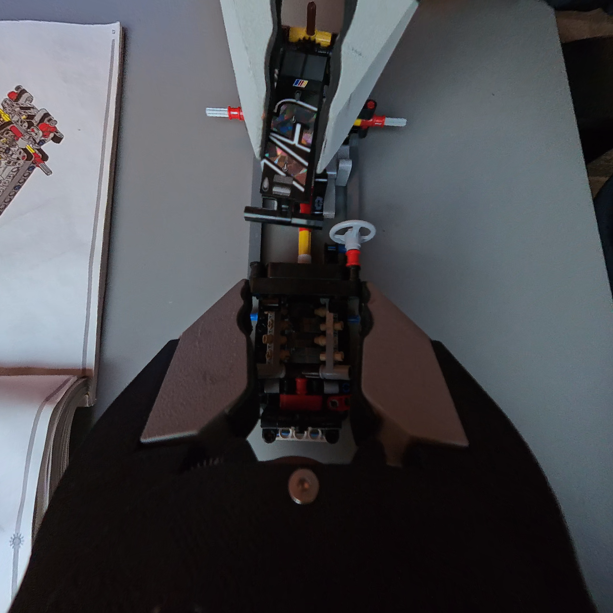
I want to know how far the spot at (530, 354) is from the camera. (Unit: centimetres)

It's roughly 17.4 centimeters from the lens.

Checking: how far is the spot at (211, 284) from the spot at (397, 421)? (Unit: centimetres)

That's roughly 14.2 centimeters.

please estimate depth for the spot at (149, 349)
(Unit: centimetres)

It's roughly 16.1 centimeters from the lens.

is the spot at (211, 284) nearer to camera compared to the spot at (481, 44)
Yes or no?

yes

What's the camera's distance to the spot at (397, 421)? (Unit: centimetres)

6.5 centimeters from the camera.

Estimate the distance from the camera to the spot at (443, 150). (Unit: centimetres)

Roughly 19.6 centimeters from the viewpoint.

